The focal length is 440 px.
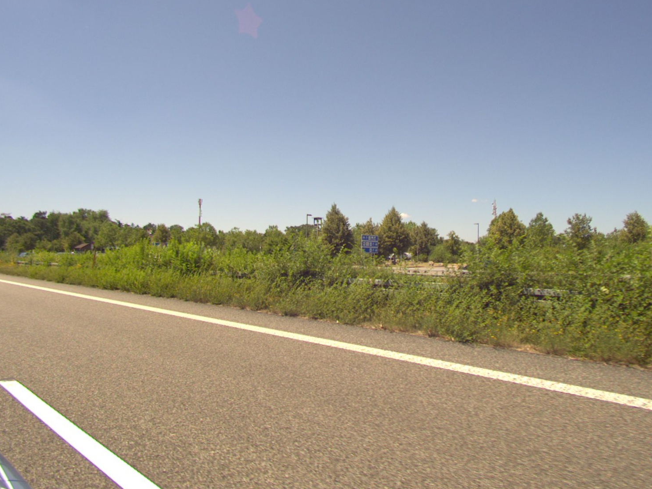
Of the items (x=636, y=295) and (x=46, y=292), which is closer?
(x=636, y=295)

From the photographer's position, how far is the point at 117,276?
16.5 metres

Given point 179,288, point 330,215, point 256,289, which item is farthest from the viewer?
point 330,215

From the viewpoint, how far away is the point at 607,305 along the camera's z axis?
21.0 feet

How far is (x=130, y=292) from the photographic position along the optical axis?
1521cm

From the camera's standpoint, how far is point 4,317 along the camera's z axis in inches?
399

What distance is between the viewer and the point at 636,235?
57.5 meters

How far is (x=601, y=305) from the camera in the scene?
642 centimetres

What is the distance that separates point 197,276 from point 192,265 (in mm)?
1449

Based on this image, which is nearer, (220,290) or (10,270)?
(220,290)

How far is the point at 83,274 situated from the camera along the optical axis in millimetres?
19340

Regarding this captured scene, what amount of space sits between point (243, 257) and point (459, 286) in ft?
25.7

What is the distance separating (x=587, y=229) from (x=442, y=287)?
41932 mm

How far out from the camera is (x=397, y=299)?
9.04 meters

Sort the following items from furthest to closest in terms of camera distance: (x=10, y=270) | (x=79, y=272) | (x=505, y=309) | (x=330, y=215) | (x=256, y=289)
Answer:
(x=330, y=215), (x=10, y=270), (x=79, y=272), (x=256, y=289), (x=505, y=309)

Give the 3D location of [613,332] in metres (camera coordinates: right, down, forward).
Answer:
(3.72, 1.10, 5.53)

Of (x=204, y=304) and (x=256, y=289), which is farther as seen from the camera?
(x=204, y=304)

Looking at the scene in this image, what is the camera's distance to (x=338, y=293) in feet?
31.6

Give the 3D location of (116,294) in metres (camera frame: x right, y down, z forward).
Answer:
(-6.93, 1.60, 14.92)

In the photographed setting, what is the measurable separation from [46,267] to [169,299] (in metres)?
16.5

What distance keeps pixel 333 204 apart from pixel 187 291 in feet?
174

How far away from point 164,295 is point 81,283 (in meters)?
7.12

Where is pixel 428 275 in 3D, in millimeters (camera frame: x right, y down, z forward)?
(2026, 595, 8613)
